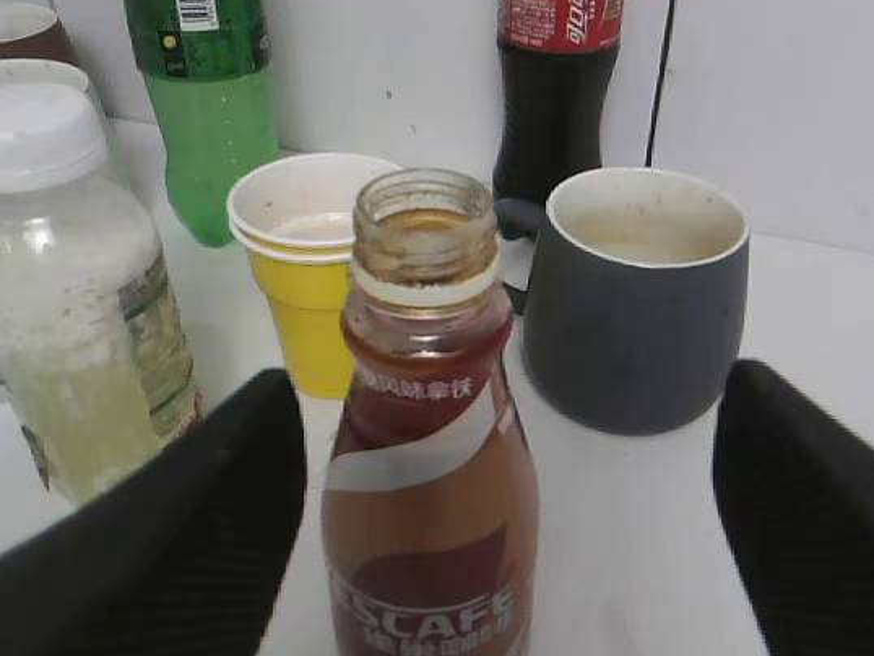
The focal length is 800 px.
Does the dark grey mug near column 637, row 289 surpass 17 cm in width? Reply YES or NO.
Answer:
NO
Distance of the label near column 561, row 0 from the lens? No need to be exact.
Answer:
35 cm
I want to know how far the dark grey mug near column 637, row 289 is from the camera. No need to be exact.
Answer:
28 cm
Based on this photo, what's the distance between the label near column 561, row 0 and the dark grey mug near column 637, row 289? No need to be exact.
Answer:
15 cm
